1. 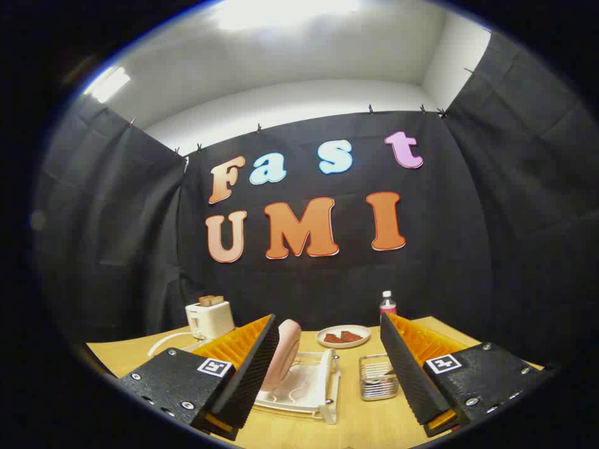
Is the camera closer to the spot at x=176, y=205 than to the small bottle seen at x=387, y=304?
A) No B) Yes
A) No

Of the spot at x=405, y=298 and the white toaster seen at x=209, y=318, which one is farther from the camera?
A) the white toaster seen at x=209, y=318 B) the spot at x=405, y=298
B) the spot at x=405, y=298

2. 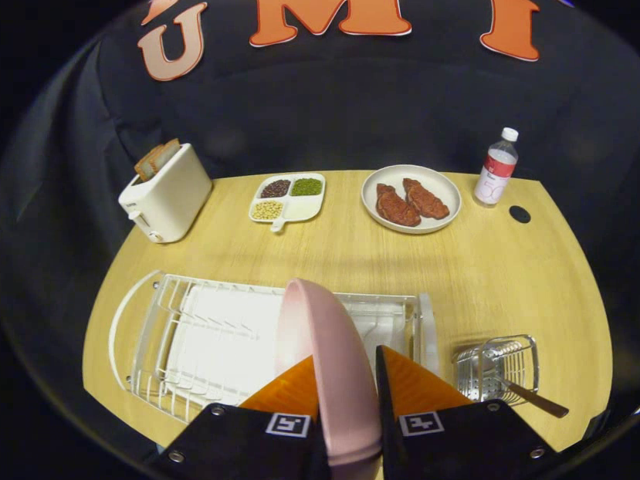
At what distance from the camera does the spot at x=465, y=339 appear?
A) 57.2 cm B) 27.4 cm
B) 27.4 cm

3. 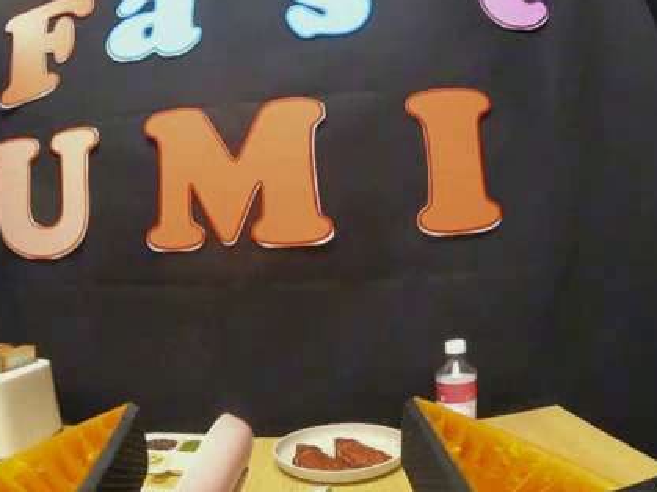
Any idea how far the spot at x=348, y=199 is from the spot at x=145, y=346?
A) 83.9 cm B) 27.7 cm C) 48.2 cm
C) 48.2 cm

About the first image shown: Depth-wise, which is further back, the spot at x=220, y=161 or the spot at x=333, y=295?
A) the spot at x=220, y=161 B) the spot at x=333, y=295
A) the spot at x=220, y=161

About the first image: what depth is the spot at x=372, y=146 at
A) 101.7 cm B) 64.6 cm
A) 101.7 cm

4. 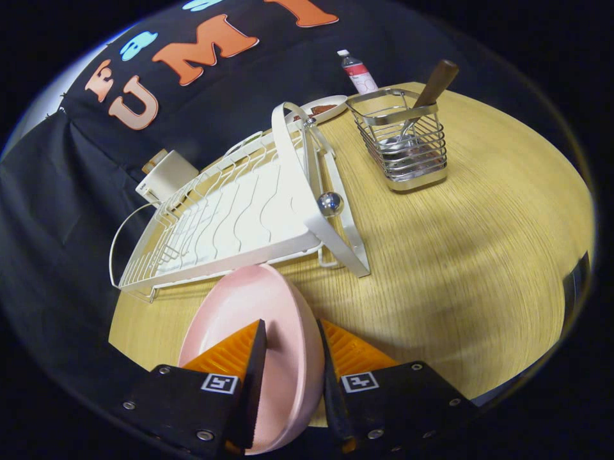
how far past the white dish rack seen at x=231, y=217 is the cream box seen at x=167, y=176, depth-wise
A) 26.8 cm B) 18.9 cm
B) 18.9 cm

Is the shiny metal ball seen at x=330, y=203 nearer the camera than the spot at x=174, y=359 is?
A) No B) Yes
B) Yes

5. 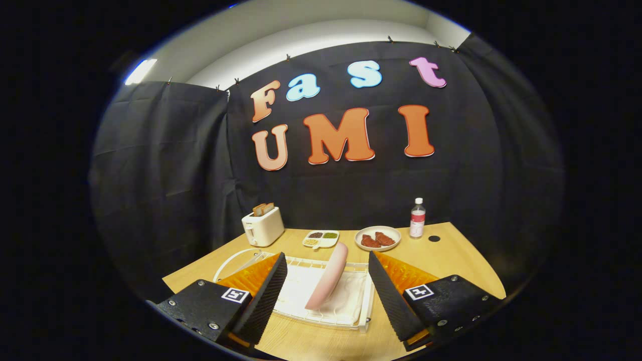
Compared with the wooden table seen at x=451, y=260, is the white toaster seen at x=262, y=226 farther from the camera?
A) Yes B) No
A) Yes

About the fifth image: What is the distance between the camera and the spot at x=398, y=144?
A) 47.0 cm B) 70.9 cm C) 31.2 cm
B) 70.9 cm

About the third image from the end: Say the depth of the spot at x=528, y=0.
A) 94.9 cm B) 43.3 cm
A) 94.9 cm

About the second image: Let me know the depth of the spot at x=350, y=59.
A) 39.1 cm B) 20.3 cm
A) 39.1 cm

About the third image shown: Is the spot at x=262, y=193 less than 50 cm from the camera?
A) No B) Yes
A) No

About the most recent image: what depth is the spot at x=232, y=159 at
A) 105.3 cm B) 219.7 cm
A) 105.3 cm

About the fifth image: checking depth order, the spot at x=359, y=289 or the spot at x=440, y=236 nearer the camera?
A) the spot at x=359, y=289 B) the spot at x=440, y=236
A) the spot at x=359, y=289

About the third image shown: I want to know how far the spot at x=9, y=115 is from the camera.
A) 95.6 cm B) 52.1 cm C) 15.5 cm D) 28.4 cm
A) 95.6 cm

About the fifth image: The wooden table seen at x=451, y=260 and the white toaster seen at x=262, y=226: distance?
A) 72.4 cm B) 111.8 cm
A) 72.4 cm

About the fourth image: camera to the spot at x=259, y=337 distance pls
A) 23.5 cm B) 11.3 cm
B) 11.3 cm

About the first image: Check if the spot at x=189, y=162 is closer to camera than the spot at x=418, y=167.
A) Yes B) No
B) No

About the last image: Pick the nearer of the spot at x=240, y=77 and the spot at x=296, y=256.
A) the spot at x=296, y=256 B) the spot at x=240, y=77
A) the spot at x=296, y=256

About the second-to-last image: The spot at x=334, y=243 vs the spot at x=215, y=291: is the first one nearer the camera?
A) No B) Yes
B) Yes

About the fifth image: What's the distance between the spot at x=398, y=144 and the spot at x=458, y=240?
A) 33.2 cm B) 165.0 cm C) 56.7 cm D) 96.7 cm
C) 56.7 cm

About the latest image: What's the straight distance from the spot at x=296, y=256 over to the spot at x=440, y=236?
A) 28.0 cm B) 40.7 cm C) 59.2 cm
C) 59.2 cm

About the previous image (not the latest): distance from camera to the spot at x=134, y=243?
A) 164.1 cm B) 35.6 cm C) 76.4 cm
C) 76.4 cm

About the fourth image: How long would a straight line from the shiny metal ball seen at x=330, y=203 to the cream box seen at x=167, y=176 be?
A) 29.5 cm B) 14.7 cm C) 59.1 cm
C) 59.1 cm

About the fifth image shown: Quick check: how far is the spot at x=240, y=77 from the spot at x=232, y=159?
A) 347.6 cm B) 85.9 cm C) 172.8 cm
B) 85.9 cm

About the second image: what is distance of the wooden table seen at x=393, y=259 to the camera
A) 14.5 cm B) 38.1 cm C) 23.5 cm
B) 38.1 cm

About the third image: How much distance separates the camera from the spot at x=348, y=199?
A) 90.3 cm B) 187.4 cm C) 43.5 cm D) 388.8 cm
A) 90.3 cm

